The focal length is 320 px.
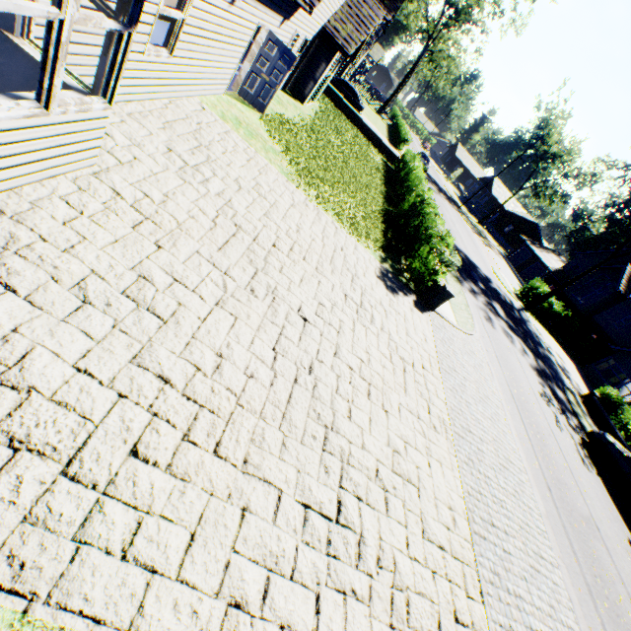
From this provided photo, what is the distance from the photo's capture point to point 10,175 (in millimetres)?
3715

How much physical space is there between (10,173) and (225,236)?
3052mm

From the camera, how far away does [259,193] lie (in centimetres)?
812

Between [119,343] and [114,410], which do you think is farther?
[119,343]

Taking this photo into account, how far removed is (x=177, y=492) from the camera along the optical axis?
10.5 ft

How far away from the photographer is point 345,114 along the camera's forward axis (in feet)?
83.5

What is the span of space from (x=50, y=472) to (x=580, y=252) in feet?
172

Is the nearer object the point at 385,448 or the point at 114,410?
the point at 114,410

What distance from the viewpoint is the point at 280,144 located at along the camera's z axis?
11273 millimetres

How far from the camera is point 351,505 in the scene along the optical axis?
4.45 meters

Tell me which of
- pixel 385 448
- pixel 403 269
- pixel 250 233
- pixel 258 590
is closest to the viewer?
pixel 258 590

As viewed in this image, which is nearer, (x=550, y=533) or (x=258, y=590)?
(x=258, y=590)

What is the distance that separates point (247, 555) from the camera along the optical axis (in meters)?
3.27

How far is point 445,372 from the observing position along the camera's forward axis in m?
9.19

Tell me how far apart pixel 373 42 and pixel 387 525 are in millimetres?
49874

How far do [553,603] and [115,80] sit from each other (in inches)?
452

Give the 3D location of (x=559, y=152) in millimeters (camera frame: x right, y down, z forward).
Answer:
(36279, -24259, 46906)

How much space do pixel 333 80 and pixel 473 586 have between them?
109ft

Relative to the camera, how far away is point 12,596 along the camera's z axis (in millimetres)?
2197

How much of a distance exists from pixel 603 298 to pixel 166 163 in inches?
1685

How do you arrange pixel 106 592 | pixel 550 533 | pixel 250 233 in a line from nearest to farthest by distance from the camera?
pixel 106 592 → pixel 250 233 → pixel 550 533

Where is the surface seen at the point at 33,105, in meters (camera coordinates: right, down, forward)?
(-3.08, -2.29, 3.44)

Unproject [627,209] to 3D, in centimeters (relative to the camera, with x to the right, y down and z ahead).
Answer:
(5808, -1973, 5872)
